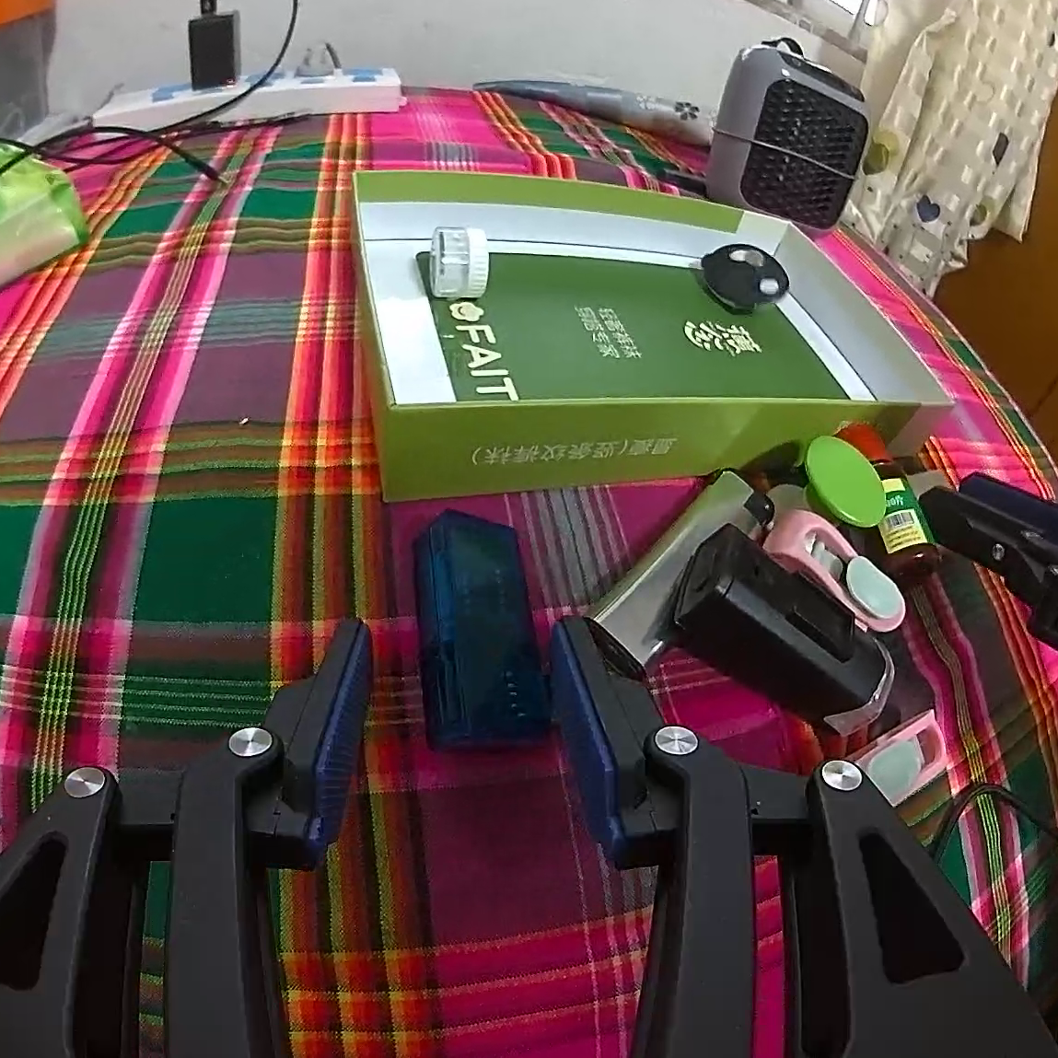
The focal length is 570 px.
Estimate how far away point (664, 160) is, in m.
0.396
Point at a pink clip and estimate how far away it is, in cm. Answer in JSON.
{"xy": [836, 556], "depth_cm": 13.7}
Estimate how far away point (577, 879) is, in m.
0.098
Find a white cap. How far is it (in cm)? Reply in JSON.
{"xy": [459, 259], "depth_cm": 19.2}
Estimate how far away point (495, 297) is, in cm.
21.4
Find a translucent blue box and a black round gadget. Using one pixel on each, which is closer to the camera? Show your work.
Translucent blue box: pixel (477, 625), depth ≈ 12.1 cm
Black round gadget: pixel (744, 275), depth ≈ 23.3 cm
Depths: 12.1 < 23.3
Answer: translucent blue box
